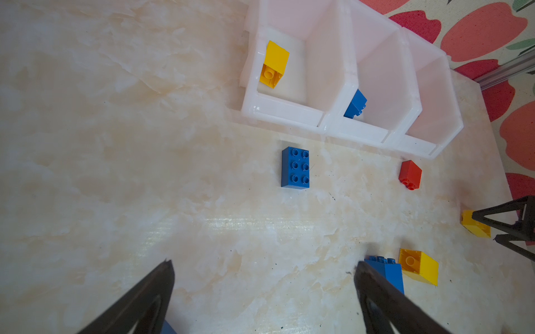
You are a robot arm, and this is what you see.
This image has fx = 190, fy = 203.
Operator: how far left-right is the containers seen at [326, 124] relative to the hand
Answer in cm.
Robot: About 8.7 cm to the right.
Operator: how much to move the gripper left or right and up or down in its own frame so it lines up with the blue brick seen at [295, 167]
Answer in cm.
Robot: The gripper should go 4.3 cm to the right and 2.5 cm down.
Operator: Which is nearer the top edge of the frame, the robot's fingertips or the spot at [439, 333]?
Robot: The robot's fingertips are nearer the top of the frame than the spot at [439, 333].
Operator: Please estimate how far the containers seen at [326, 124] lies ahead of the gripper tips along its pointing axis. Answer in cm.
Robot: Roughly 18.3 cm ahead of the tips.
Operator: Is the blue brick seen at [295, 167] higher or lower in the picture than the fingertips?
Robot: The blue brick seen at [295, 167] is higher in the picture.
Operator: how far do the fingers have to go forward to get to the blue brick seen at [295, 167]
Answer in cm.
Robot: Still 14.9 cm.
